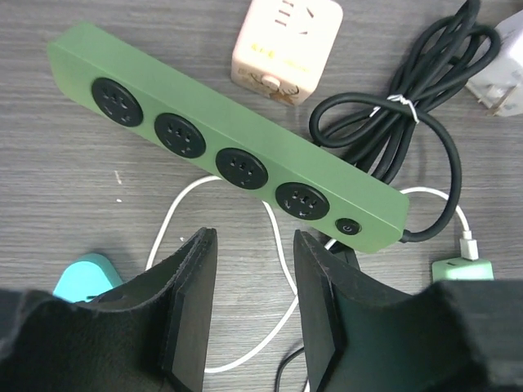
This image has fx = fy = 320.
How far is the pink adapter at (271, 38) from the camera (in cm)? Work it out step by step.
True span ≈ 5.6 cm
Edge pixels: (241, 27), (327, 59)
Apparent span = √((327 − 241)² + (59 − 27)²) = 92 px
Distance = focal length × true span / apparent span = 320 × 5.6 / 92 = 19.5 cm
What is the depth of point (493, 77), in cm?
23.4
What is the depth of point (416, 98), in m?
0.23
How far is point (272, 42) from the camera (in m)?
0.19
